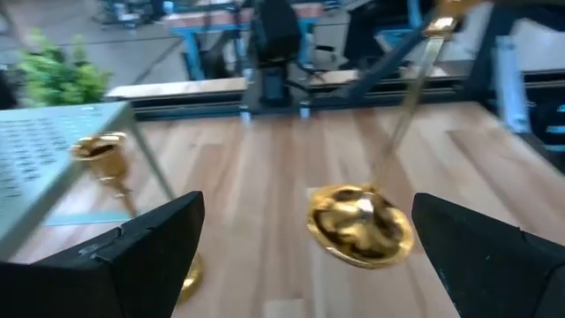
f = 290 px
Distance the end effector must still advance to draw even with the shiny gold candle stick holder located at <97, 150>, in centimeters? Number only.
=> 8.5
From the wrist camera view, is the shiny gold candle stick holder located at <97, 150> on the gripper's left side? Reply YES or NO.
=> YES
